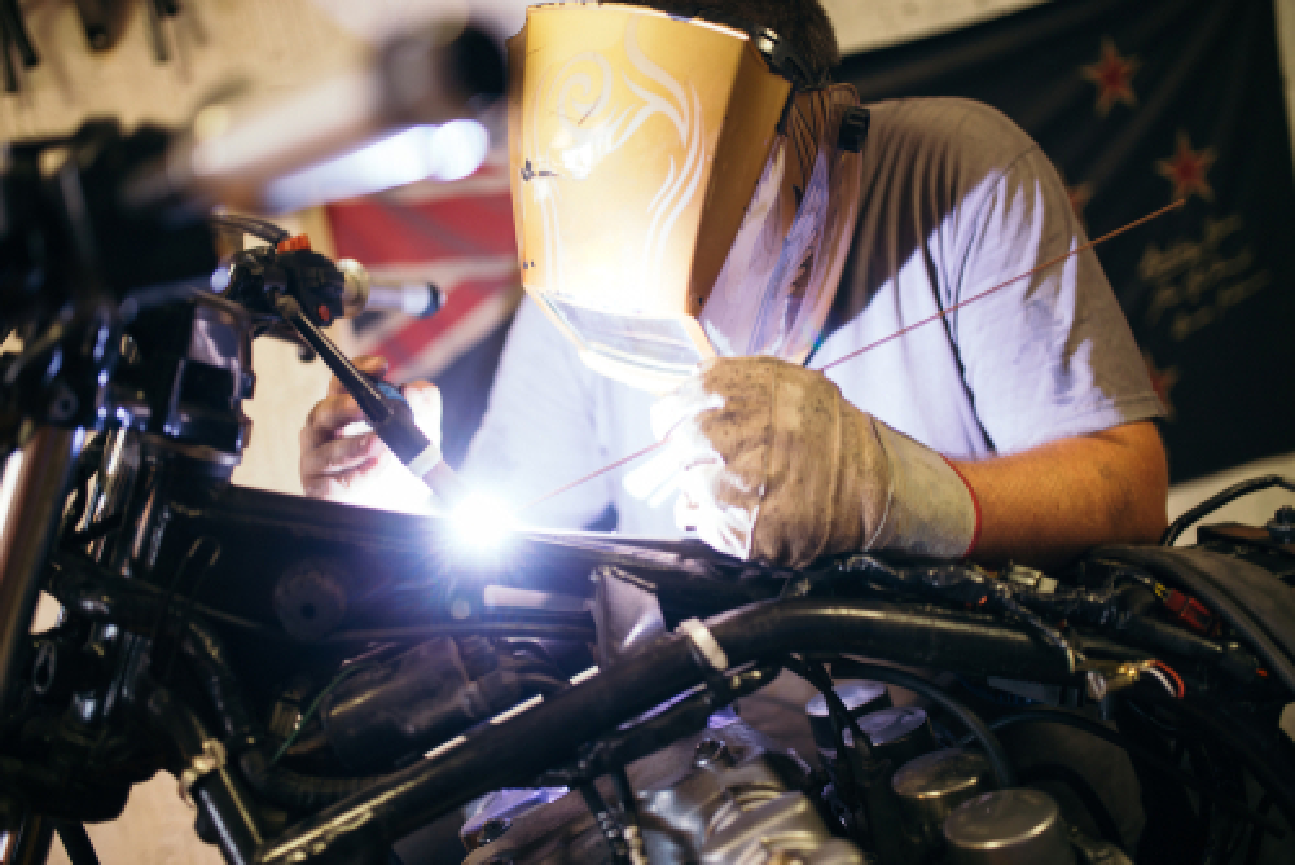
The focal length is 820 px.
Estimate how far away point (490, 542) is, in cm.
54.2
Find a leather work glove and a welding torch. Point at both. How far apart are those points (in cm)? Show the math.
Leather work glove: pixel (804, 470), depth ≈ 55.3 cm
Welding torch: pixel (379, 407), depth ≈ 53.3 cm
Gap across the image ≈ 28.2 cm
Depth gap = 55.3 - 53.3 = 2.0 cm
Total distance = sqrt(gap across the image^2 + depth gap^2) = sqrt(28.2^2 + 2.0^2) = 28.3 cm
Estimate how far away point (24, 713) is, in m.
0.479
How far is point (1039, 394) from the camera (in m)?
0.806
